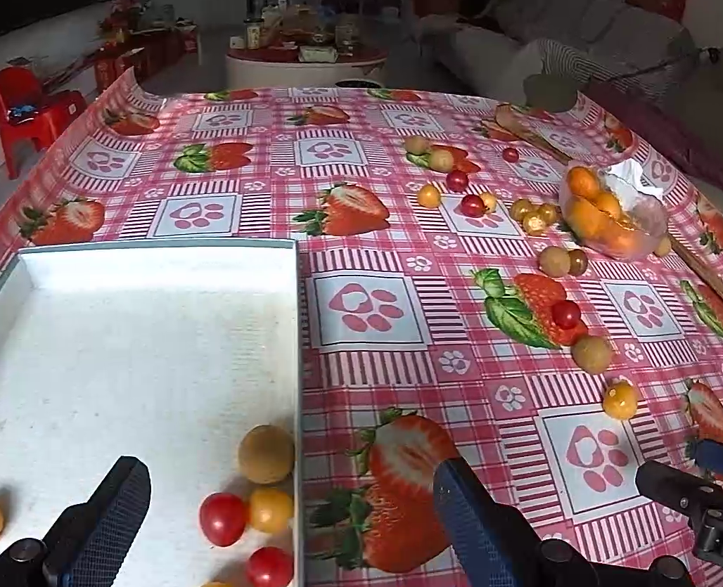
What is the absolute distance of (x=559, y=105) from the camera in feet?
4.06

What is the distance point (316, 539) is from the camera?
0.17m

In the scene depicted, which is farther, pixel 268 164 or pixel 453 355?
pixel 268 164

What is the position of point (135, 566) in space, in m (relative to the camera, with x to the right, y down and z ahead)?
(-0.095, 0.117, 0.142)

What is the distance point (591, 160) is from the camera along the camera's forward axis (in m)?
0.57

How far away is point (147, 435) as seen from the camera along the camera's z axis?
0.19 m

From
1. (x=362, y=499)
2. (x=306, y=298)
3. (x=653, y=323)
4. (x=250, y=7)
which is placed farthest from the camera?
(x=250, y=7)

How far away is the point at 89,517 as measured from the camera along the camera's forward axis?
6.8 cm

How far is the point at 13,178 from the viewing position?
1493mm

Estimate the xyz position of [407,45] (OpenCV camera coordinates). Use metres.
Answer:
(0.506, -2.304, 3.559)

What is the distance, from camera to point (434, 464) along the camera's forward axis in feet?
0.68

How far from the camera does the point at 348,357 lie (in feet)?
0.82

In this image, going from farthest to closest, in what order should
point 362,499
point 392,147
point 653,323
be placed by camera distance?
point 392,147 > point 653,323 > point 362,499

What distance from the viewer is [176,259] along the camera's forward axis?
26.9 cm

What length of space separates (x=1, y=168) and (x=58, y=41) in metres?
1.26

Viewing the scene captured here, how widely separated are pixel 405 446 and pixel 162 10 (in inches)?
165.14

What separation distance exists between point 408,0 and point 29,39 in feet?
10.21

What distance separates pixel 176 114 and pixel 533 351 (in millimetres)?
547

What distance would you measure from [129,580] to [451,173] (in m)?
0.41

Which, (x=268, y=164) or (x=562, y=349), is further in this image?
(x=268, y=164)

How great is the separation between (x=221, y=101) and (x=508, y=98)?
1.40 meters

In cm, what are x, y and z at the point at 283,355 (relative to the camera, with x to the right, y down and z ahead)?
(-4.4, 3.5, 24.4)

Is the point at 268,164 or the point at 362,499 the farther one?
the point at 268,164
